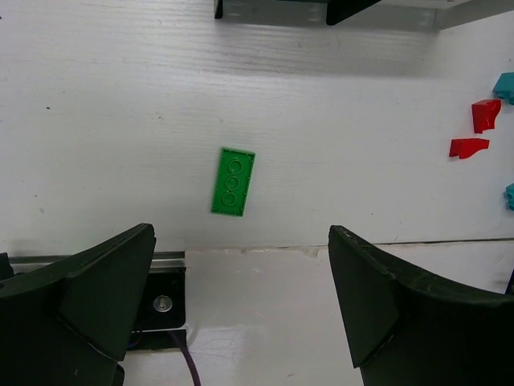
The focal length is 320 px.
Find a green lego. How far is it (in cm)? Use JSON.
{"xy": [236, 162], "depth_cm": 30.1}
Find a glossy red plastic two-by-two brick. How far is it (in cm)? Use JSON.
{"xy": [486, 110], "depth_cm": 31.7}
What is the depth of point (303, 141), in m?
0.31
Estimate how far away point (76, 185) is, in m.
0.29
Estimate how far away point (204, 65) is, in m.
0.28
